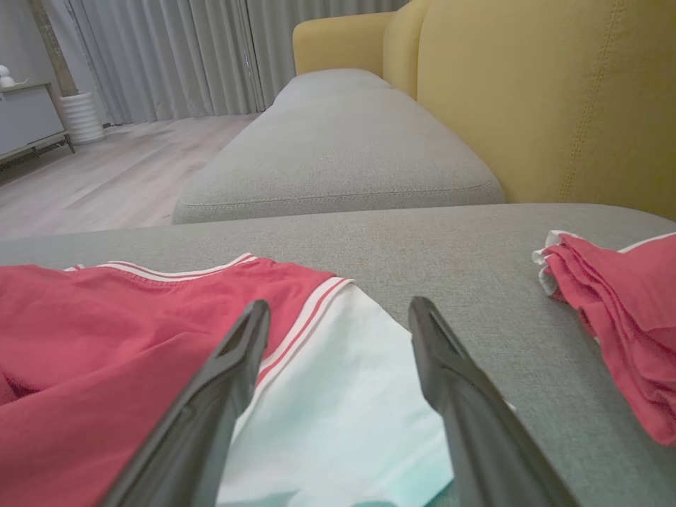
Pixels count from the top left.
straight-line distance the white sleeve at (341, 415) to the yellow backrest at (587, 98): 51.1 centimeters.
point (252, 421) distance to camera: 14.5 centimeters.
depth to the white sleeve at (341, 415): 15.5 centimeters.
